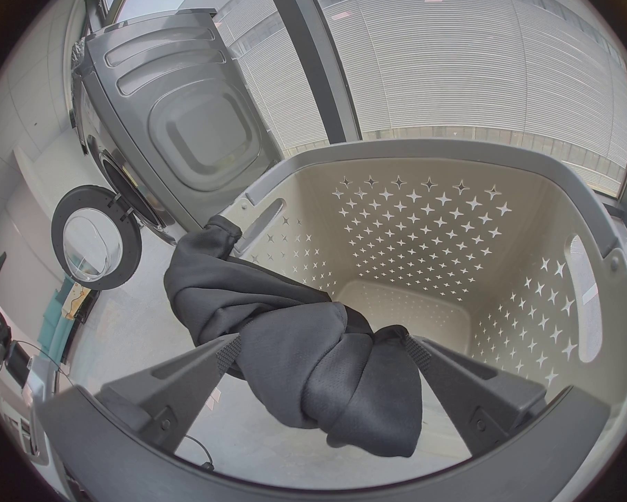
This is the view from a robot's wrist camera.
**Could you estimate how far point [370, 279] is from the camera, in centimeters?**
Relative to the camera, point [370, 279] sits at a depth of 44.5 cm.

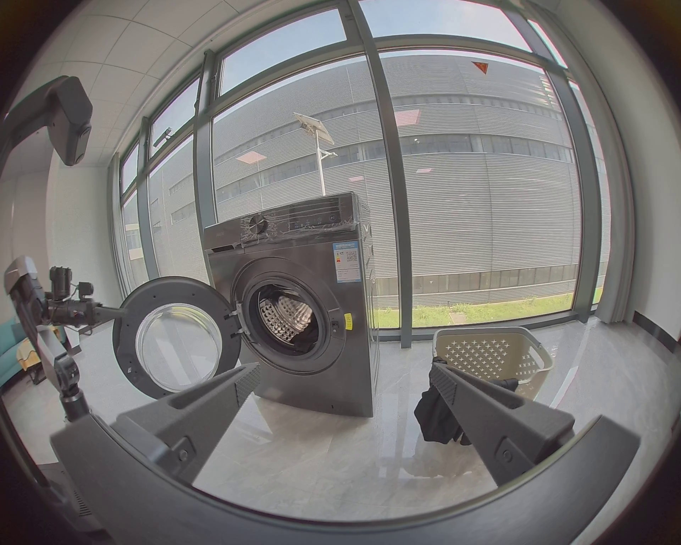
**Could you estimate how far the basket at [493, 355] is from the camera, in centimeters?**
Relative to the camera, the basket at [493, 355] sits at a depth of 55.6 cm.

